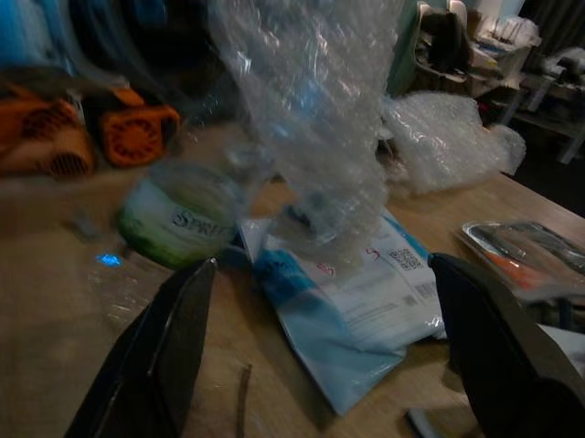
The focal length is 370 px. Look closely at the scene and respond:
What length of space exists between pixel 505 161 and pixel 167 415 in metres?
0.59

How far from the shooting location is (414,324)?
247 millimetres

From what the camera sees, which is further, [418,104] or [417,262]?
[418,104]

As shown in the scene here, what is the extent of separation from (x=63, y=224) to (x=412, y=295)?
296mm

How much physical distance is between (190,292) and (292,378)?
6.86 inches

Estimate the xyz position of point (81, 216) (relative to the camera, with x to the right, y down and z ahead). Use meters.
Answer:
(-0.190, 0.000, 0.338)

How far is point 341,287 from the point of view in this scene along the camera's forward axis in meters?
0.27

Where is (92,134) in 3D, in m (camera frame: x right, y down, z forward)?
(-0.225, -0.094, 0.423)

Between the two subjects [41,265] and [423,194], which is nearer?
[41,265]

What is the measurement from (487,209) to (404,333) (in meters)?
0.28

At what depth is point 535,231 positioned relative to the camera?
0.40 m

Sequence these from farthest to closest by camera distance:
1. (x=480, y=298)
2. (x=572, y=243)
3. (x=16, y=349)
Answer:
(x=572, y=243), (x=16, y=349), (x=480, y=298)

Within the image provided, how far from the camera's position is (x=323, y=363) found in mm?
235

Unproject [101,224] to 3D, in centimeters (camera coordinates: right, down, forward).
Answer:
(-16.9, 0.7, 33.3)

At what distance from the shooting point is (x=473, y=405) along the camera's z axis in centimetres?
8.5

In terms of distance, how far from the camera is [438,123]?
501 millimetres

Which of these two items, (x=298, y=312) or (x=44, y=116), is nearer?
(x=298, y=312)

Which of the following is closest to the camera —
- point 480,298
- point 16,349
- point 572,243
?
point 480,298

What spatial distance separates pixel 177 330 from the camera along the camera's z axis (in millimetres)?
77

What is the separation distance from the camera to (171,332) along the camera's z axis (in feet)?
0.24

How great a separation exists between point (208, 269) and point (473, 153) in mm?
494

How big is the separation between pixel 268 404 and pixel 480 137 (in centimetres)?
48.3

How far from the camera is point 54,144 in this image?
38.3 centimetres
